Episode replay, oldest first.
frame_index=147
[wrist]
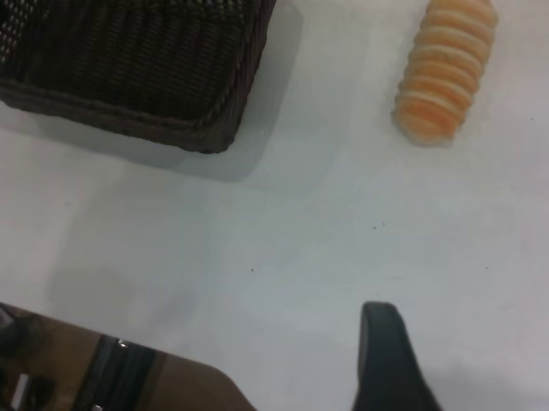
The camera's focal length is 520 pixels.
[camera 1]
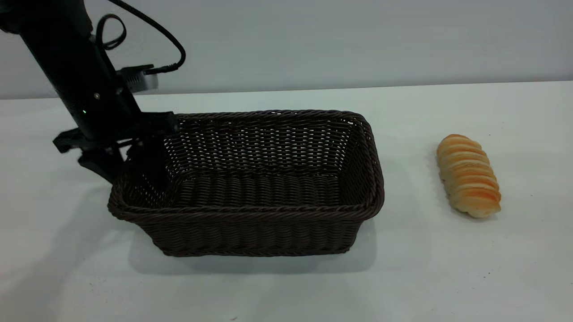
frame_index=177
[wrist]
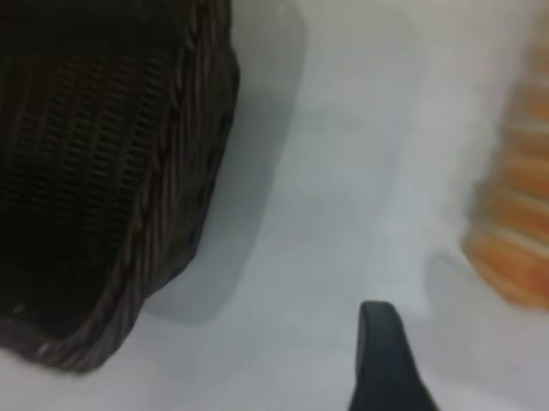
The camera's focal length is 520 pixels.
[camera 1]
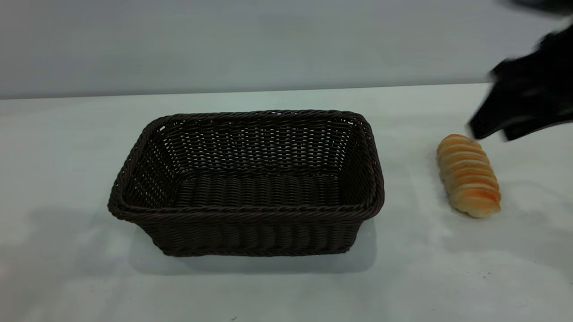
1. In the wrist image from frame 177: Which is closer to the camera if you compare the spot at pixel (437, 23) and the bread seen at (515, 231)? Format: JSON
{"estimate": "bread seen at (515, 231)"}
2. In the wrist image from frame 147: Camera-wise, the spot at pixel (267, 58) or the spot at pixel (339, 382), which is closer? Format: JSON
{"estimate": "spot at pixel (339, 382)"}
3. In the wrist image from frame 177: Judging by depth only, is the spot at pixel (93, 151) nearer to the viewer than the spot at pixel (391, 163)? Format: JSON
{"estimate": false}
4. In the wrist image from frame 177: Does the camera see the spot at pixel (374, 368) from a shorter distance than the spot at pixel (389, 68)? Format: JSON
{"estimate": true}
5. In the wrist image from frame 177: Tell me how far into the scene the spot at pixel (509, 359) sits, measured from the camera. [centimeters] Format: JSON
{"estimate_cm": 26.1}
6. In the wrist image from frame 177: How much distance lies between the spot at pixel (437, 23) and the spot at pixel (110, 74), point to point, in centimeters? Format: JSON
{"estimate_cm": 20.2}
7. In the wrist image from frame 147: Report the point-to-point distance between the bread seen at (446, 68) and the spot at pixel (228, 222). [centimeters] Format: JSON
{"estimate_cm": 23.0}
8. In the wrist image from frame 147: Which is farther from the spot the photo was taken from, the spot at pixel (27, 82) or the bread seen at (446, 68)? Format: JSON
{"estimate": "spot at pixel (27, 82)"}
